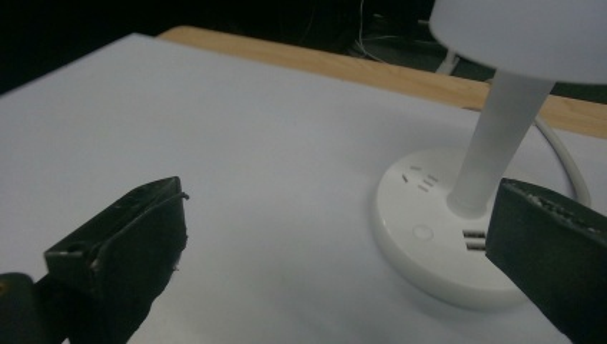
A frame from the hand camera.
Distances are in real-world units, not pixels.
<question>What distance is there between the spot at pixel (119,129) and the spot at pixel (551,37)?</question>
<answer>37.2 centimeters.</answer>
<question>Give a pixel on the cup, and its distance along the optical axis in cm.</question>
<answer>Not in the image.</answer>
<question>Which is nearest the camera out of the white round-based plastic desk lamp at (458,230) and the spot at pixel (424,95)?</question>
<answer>The white round-based plastic desk lamp at (458,230).</answer>
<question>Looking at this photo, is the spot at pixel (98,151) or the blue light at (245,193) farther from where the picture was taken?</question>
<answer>Blue light not visible.</answer>
